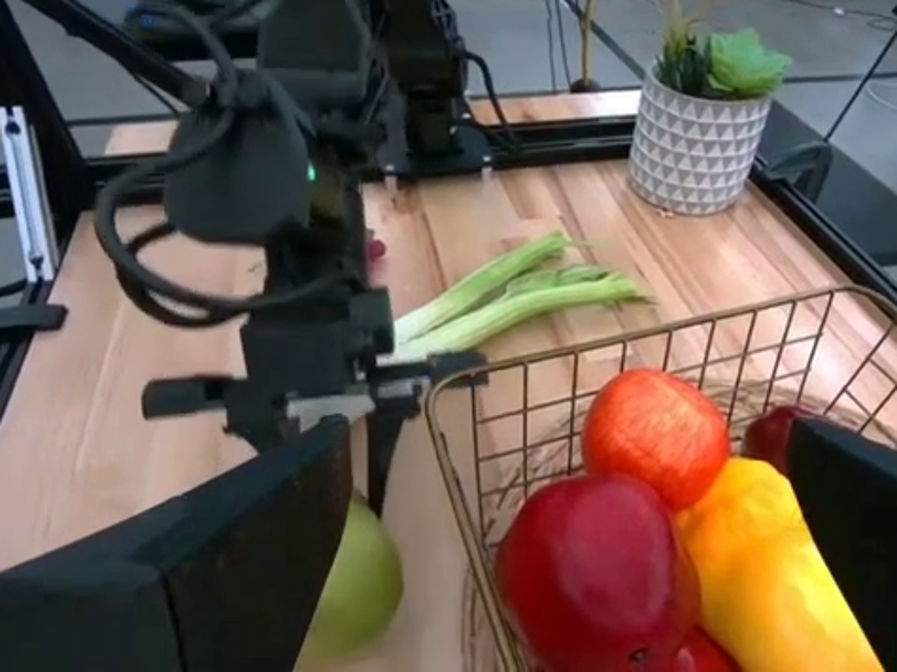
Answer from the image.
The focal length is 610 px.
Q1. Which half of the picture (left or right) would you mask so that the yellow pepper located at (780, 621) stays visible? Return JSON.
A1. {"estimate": "left"}

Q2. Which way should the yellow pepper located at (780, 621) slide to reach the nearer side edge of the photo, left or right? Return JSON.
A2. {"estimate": "right"}

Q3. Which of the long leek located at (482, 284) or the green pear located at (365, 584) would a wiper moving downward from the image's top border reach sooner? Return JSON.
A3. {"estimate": "the long leek"}

